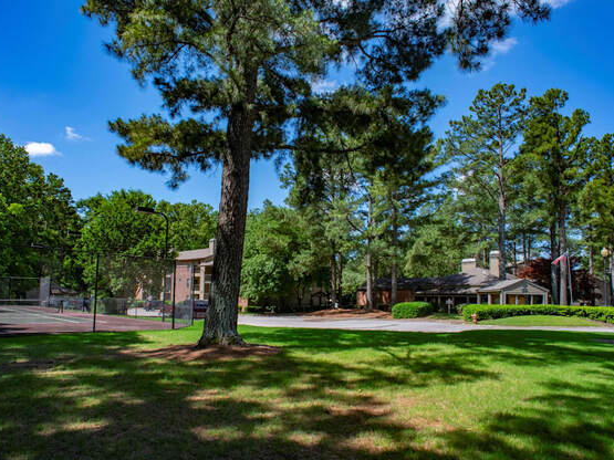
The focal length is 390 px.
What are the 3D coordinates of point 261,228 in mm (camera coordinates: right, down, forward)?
(-4646, -165, 40314)

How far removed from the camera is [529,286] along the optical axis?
1328 inches

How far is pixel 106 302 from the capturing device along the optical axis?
788 inches

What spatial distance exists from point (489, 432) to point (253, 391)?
2.60 m

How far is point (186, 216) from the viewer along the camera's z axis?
61.9 m

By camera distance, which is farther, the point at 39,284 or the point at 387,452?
the point at 39,284

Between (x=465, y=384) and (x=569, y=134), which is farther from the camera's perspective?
(x=569, y=134)

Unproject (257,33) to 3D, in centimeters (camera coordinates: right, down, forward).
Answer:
(-84, -332, 667)

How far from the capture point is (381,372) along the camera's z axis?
572cm

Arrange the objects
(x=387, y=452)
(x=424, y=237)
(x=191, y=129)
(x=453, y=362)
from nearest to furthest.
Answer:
1. (x=387, y=452)
2. (x=453, y=362)
3. (x=191, y=129)
4. (x=424, y=237)

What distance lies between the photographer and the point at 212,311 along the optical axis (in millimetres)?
7524

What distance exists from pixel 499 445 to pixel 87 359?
6.16 metres

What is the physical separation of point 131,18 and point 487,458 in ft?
27.0

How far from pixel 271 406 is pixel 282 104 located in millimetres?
6778

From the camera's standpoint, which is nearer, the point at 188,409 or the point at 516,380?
the point at 188,409

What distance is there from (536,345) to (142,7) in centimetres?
1059

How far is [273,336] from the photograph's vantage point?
10670mm

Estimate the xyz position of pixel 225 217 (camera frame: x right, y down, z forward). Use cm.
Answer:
(-162, -25, 779)

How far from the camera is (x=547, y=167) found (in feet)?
100

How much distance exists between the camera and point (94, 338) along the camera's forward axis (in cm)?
952

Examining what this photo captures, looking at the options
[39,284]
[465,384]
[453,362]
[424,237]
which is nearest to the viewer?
[465,384]

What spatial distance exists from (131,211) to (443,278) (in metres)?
28.9

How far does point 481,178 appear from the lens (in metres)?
33.9
